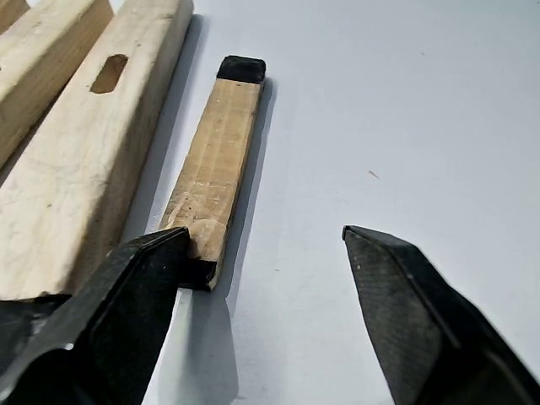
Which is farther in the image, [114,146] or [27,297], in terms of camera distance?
[114,146]

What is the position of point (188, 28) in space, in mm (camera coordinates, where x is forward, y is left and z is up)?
(194, 60, 144)

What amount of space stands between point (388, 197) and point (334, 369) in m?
0.08

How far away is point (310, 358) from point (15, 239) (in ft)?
0.37

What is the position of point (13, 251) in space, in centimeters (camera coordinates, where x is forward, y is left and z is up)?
(8.4, 8.5, -1.1)

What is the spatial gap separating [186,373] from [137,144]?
102 mm

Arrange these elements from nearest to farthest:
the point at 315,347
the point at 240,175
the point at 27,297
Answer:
the point at 27,297 → the point at 315,347 → the point at 240,175

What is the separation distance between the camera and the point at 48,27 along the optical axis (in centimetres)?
13.9

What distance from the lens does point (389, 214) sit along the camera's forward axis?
12.4 centimetres

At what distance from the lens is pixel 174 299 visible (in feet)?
0.28

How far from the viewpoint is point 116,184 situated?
4.22 inches

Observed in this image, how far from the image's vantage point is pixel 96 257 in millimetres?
95

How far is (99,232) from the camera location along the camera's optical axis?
9.6 centimetres

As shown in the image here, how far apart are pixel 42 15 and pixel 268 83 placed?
138 millimetres

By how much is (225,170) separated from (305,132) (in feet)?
0.18

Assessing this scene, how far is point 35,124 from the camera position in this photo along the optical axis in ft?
0.43

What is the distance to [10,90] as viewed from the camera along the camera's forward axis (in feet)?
0.38

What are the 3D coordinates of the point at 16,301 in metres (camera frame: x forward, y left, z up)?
(0.076, 0.076, -0.025)

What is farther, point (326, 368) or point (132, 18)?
point (132, 18)

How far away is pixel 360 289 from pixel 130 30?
187 mm

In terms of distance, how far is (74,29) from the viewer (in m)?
0.14

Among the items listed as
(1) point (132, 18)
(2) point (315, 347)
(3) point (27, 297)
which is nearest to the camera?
(3) point (27, 297)

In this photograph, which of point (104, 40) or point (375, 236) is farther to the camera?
point (104, 40)
